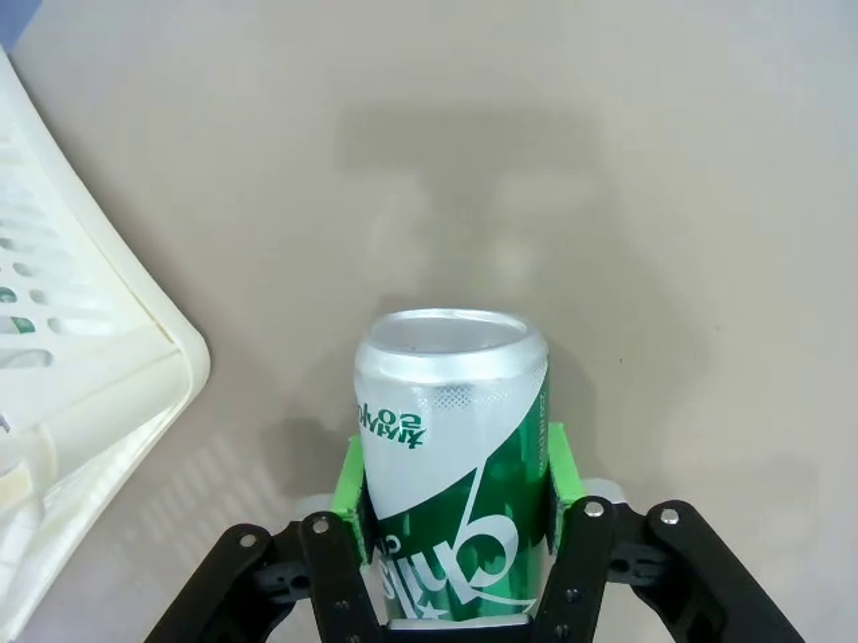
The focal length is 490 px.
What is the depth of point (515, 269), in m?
0.144
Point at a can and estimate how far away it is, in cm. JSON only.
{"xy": [451, 382], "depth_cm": 10.2}
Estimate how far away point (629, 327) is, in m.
0.145
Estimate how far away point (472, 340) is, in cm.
11.2
